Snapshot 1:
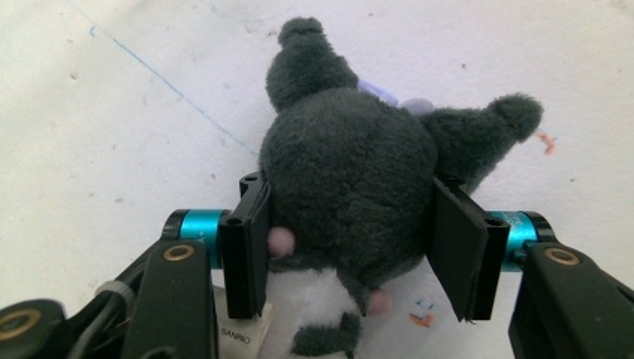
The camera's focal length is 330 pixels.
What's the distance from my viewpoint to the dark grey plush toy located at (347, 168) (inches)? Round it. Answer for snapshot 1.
3 inches
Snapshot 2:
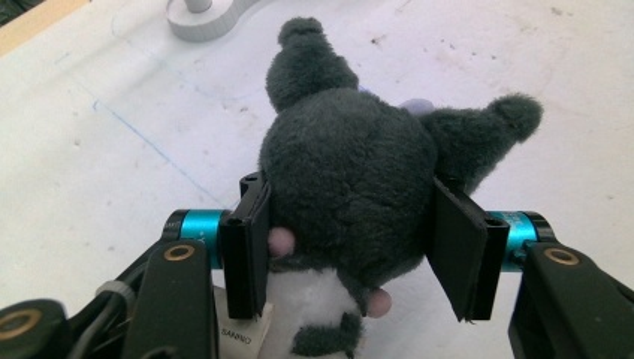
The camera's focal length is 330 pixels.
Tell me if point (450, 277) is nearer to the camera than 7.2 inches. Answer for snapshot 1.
Yes
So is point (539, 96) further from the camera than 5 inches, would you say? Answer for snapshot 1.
Yes
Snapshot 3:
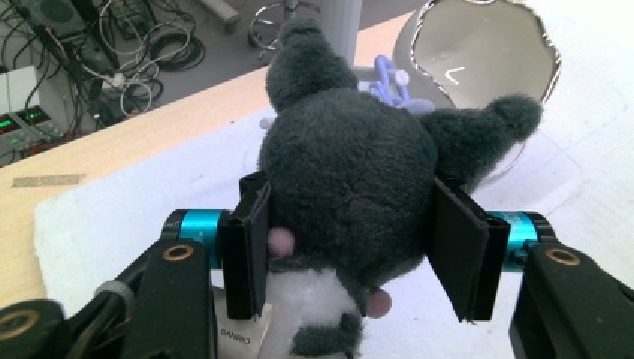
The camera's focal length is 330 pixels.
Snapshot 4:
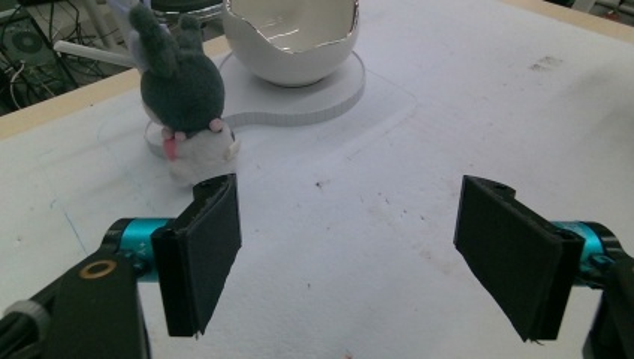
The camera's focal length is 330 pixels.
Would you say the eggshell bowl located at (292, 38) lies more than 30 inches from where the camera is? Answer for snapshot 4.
No
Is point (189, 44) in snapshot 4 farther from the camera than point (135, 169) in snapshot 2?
Yes
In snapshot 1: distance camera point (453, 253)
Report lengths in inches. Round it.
3 inches
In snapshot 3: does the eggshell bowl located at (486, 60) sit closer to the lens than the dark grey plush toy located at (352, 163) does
No
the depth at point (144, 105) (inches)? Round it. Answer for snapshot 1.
7 inches
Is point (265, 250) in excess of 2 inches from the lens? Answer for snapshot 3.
Yes
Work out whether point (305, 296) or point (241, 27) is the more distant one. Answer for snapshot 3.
Point (241, 27)
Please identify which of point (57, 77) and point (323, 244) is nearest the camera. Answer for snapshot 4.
Point (323, 244)
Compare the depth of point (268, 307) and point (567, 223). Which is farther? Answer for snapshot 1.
Point (567, 223)
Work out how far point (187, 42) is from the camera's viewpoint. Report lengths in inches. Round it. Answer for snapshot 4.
10 inches
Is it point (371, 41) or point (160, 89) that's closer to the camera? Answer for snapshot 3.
Point (371, 41)
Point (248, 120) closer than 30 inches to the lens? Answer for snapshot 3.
Yes
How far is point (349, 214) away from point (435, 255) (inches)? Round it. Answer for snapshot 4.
3 inches
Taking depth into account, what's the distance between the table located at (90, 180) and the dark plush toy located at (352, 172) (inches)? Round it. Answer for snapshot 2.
8 inches
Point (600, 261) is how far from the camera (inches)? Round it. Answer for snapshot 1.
5 inches
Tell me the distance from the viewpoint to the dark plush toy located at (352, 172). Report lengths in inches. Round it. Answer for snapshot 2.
3 inches
